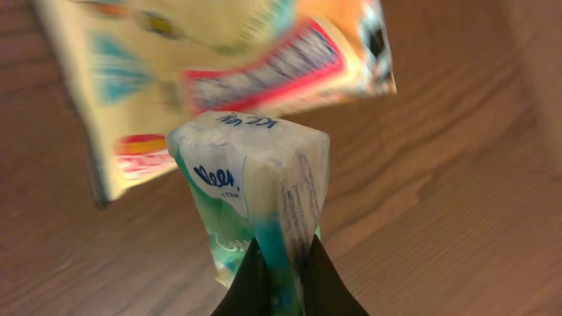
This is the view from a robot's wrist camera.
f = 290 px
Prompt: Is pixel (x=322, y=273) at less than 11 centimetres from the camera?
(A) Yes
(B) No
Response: A

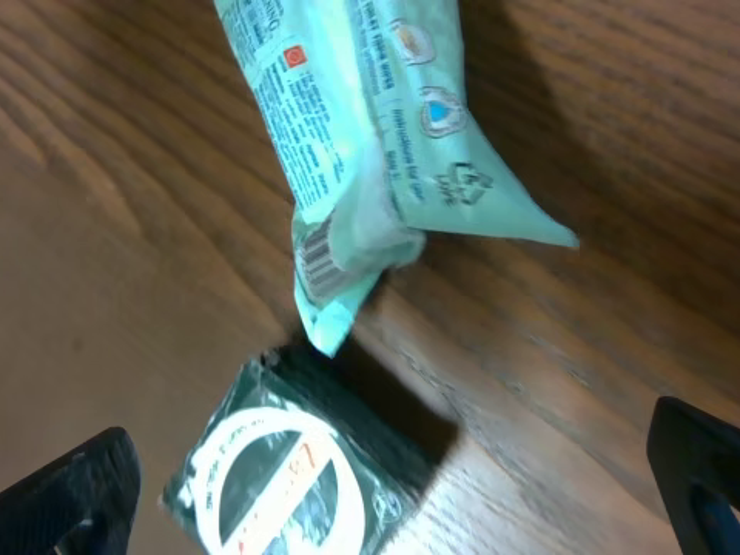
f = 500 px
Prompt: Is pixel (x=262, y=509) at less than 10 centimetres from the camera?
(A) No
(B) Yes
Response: A

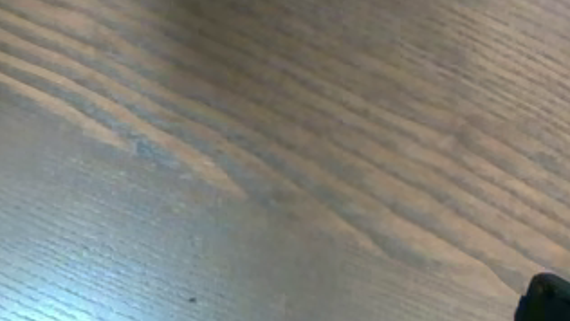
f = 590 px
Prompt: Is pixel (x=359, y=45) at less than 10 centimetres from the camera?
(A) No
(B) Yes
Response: A

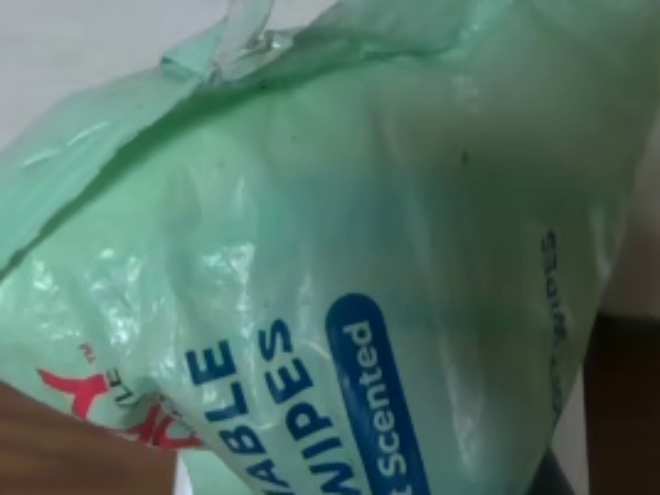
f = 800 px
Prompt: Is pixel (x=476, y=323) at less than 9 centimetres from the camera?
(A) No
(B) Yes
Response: B

